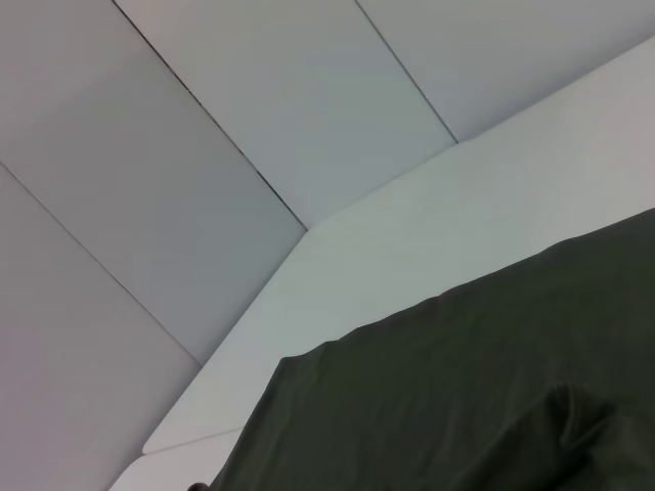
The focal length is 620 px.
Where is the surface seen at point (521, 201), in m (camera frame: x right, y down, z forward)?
(0.212, -0.053, 0.703)

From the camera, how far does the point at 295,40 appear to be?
109.0 cm

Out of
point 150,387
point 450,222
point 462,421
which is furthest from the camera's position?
point 150,387

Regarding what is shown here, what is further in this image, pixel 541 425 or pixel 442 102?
pixel 442 102

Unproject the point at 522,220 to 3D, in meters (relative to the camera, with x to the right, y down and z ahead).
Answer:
(0.201, -0.029, 0.660)

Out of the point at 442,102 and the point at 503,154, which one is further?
the point at 442,102

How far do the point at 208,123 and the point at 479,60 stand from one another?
0.56m

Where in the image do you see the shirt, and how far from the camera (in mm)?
(481, 389), 464 mm

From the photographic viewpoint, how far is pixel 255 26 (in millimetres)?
1104

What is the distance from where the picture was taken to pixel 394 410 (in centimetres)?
52.4

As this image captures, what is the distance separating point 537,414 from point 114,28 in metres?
1.10

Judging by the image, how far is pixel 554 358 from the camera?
436 millimetres

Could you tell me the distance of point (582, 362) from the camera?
41.2 cm

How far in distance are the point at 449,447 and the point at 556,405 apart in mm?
119

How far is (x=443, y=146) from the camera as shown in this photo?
3.609ft

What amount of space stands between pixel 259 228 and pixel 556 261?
81.7 centimetres

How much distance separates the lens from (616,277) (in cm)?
46.4

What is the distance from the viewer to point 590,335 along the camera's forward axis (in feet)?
1.41
